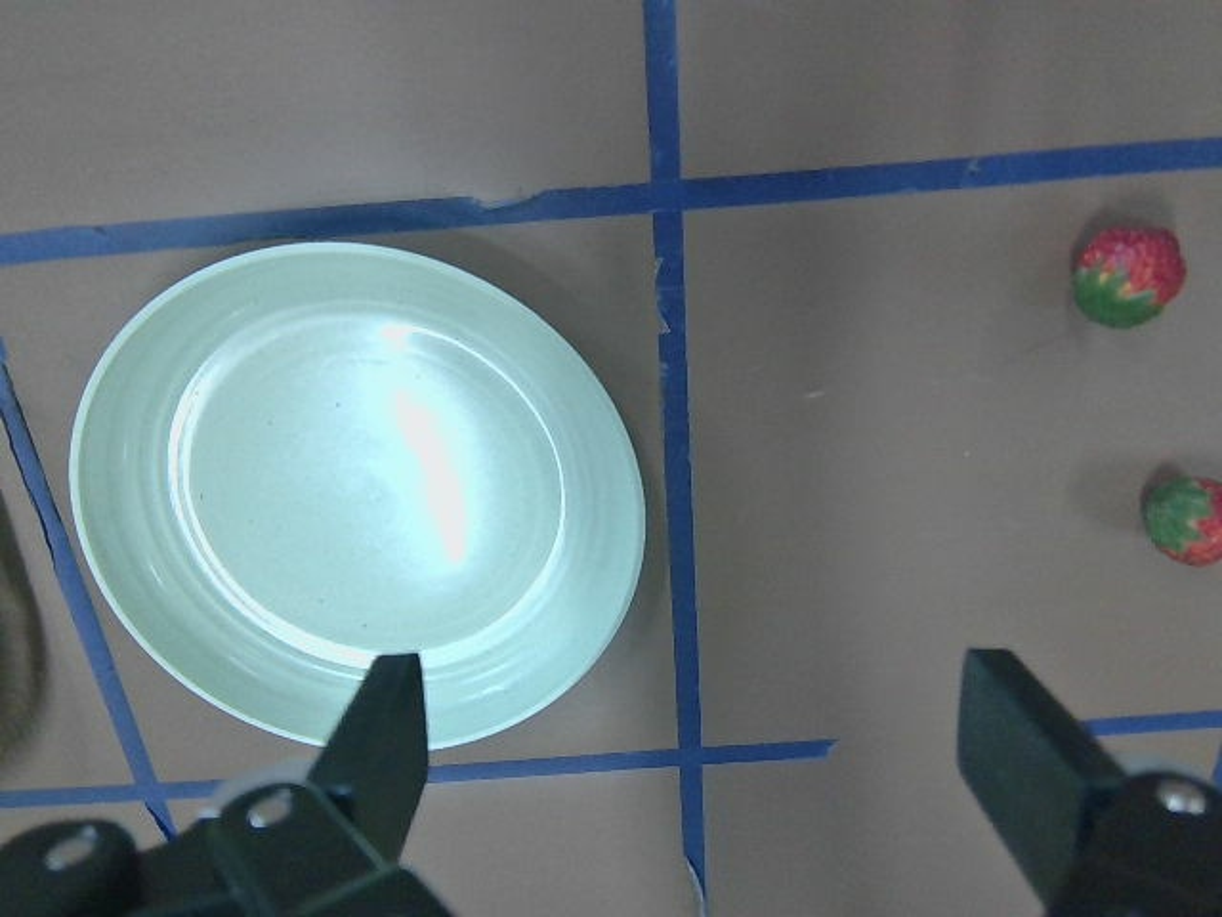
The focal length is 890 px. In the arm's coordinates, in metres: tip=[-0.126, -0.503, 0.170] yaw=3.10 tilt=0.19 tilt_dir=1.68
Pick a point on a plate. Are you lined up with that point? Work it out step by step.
Plate: pixel (346, 457)
Going straight down, the gripper lands at: (653, 382)
Error right in the image ~ -0.111 m
Error up in the image ~ -0.024 m
Image right, in the arm's axes = (cos(yaw), sin(yaw)) = (cos(3.10), sin(3.10)) = (-0.999, 0.042)
Image up, in the arm's axes = (-sin(yaw), cos(yaw)) = (-0.042, -0.999)
Move = error right * image right + error up * image up = -0.111 * (-0.999, 0.042) + (-0.024) * (-0.042, -0.999) = (0.112, 0.019) m
Goal = tip + move = (-0.126, -0.503) + (0.112, 0.019) = (-0.014, -0.484) m
Length of the move = sqrt(0.112**2 + 0.019**2) = 0.114 m
Lined up (within 0.02 m)? 0.114 >= 0.02, so no
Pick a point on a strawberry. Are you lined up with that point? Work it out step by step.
Strawberry: pixel (1131, 268)
Going straight down, the gripper lands at: (653, 382)
Error right in the image ~ 0.148 m
Error up in the image ~ 0.042 m
Image right, in the arm's axes = (cos(yaw), sin(yaw)) = (cos(3.10), sin(3.10)) = (-0.999, 0.042)
Image up, in the arm's axes = (-sin(yaw), cos(yaw)) = (-0.042, -0.999)
Move = error right * image right + error up * image up = 0.148 * (-0.999, 0.042) + 0.042 * (-0.042, -0.999) = (-0.150, -0.036) m
Goal = tip + move = (-0.126, -0.503) + (-0.150, -0.036) = (-0.276, -0.539) m
Length of the move = sqrt((-0.150)**2 + (-0.036)**2) = 0.154 m
Lined up (within 0.02 m)? 0.154 >= 0.02, so no
